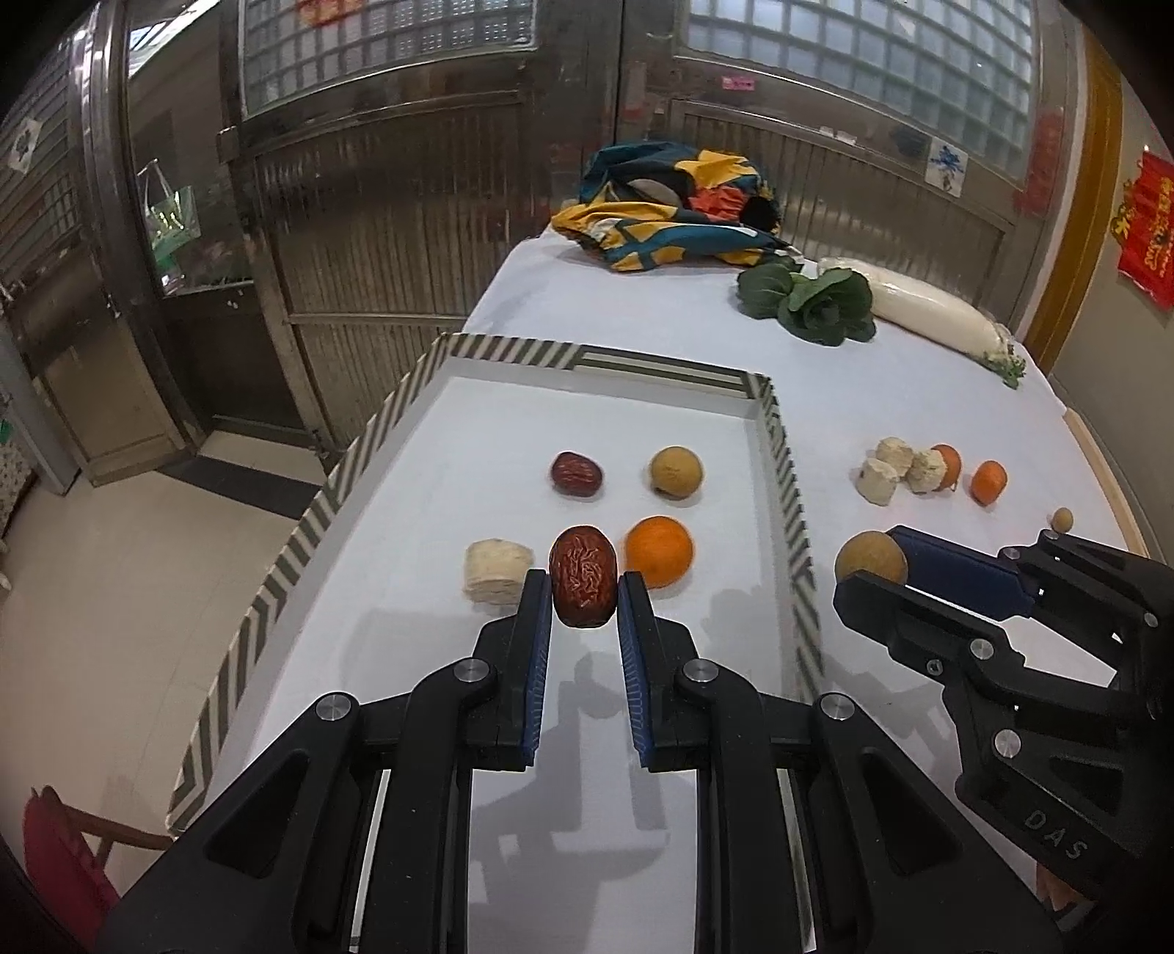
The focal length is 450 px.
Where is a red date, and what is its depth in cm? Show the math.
Location: (577, 474)
Edges: (550, 468), (603, 483)
Apparent span = √((603 − 550)² + (483 − 468)²) = 55 px
True span ≈ 2.9 cm
Depth = focal length × true span / apparent span = 450 × 2.9 / 55 = 23.7 cm
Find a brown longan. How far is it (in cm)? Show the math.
Location: (676, 474)
Edges: (647, 473), (704, 473)
Apparent span = 704 − 647 = 57 px
True span ≈ 3.0 cm
Depth = focal length × true span / apparent span = 450 × 3.0 / 57 = 23.7 cm
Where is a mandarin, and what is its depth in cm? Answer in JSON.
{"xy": [659, 552], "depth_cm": 18.9}
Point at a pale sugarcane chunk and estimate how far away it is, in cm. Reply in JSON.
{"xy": [496, 571], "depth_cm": 17.5}
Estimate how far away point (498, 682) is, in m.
0.078
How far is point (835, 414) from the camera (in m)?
0.308
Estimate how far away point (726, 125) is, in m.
0.482
